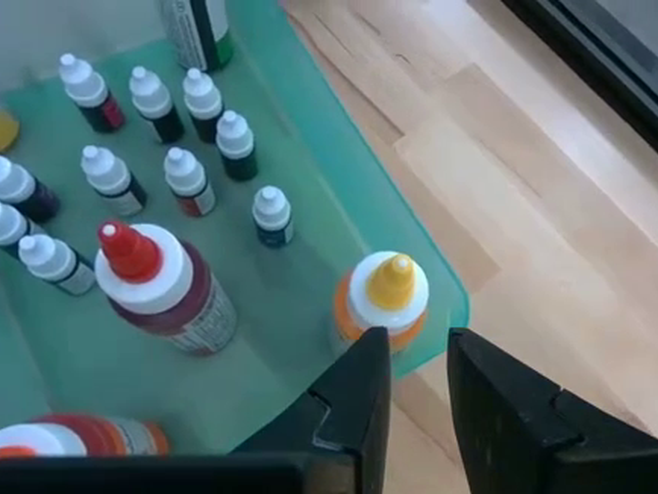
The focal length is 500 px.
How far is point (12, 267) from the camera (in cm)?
24.3
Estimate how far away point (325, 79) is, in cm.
29.7
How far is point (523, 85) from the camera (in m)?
0.319
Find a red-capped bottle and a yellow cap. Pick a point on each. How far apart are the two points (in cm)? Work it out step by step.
Red-capped bottle: at (156, 279), depth ≈ 15.3 cm
Yellow cap: at (391, 278), depth ≈ 14.8 cm
Gap across the image ≈ 7.3 cm
Depth gap = 15.3 − 14.8 = 0.5 cm
Total distance = √(gap across the image² + depth gap²) = √(7.3² + 0.5²) = 7.3 cm
